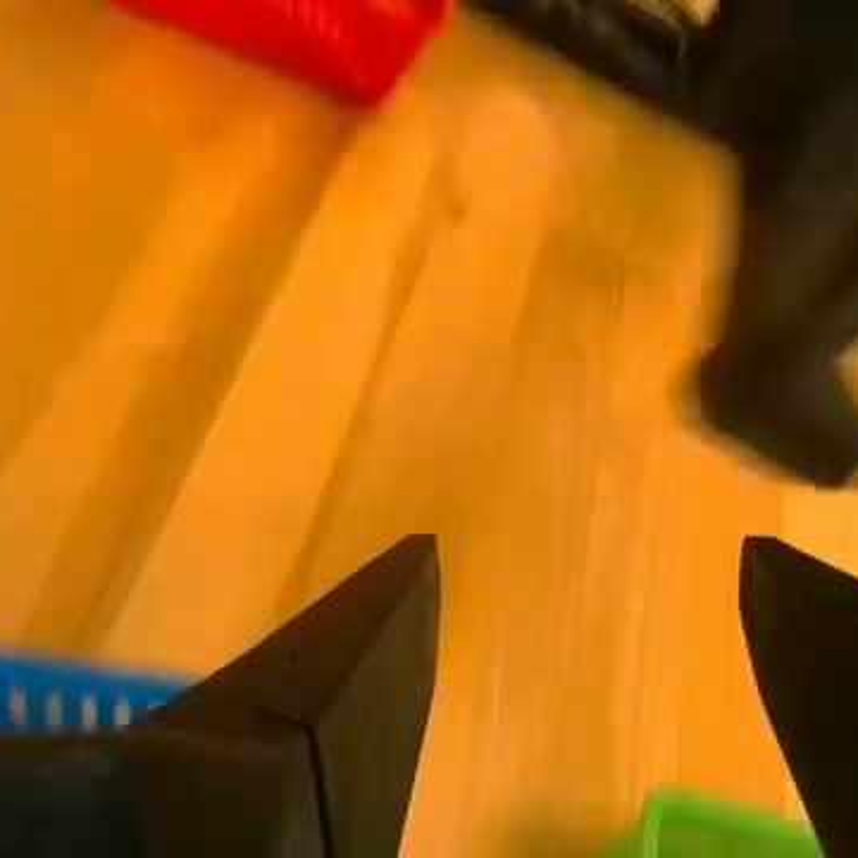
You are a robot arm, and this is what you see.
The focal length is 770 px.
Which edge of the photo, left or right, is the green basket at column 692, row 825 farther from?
left

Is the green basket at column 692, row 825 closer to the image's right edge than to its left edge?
yes

